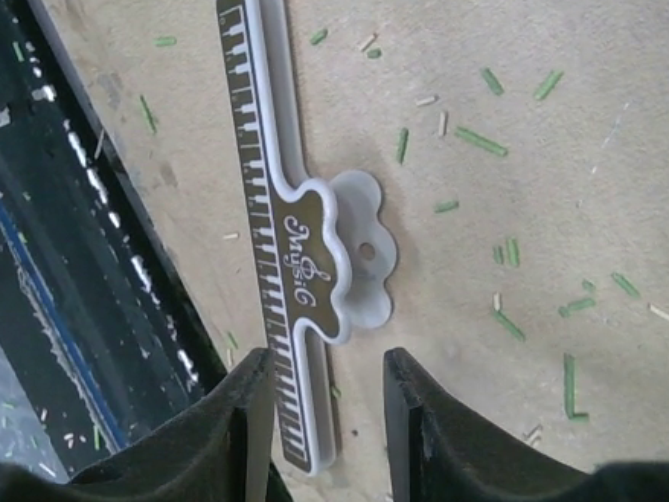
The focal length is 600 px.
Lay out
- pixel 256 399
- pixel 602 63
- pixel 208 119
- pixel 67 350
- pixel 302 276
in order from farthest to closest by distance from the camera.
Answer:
pixel 67 350
pixel 208 119
pixel 302 276
pixel 602 63
pixel 256 399

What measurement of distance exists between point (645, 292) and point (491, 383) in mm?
47

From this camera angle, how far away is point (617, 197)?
0.14 metres

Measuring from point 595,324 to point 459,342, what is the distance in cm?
3.6

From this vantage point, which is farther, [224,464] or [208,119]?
[208,119]

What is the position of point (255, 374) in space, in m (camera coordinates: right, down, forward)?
(-0.016, 0.025, 0.120)

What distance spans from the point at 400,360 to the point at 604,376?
0.06 metres

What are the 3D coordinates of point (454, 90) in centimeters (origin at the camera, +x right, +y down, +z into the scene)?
(2.9, -3.9, 14.9)

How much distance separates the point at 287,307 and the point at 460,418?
0.09m

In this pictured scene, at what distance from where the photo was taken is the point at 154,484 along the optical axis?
6.7 cm

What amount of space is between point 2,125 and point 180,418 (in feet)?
0.63

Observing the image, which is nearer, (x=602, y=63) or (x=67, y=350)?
(x=602, y=63)

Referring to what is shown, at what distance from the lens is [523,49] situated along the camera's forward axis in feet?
0.46

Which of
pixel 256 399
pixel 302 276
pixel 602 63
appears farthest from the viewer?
pixel 302 276

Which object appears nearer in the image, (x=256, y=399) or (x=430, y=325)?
(x=256, y=399)

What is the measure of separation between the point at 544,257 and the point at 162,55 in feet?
0.43

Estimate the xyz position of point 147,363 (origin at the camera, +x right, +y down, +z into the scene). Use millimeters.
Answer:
(-74, 44, 232)

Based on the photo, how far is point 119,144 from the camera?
0.21 meters

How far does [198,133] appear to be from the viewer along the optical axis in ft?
0.64

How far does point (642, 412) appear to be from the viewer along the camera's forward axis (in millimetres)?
145

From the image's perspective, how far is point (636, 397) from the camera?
145mm

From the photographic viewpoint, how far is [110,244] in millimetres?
225

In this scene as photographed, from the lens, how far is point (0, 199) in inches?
9.80
